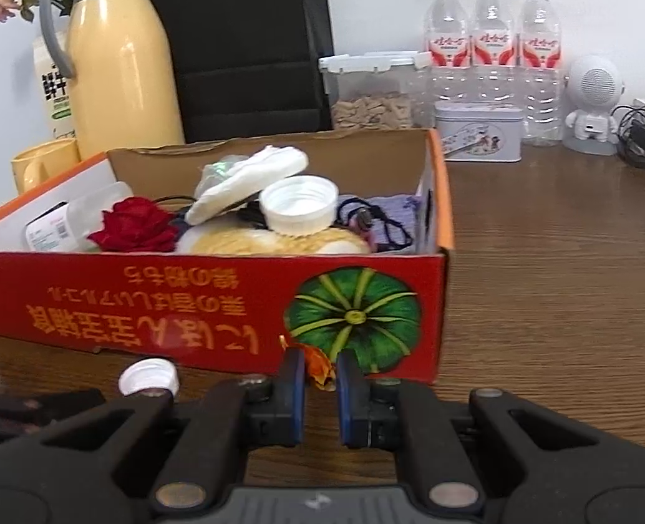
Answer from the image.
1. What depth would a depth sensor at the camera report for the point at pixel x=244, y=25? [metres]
0.526 m
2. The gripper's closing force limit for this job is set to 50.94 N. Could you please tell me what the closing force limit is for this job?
The closing force limit is 50.94 N.
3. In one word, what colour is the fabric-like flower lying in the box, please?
Red
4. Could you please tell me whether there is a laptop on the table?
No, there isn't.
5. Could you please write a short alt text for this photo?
A robot gripper faces an open cardboard box of assorted items on a wooden table.
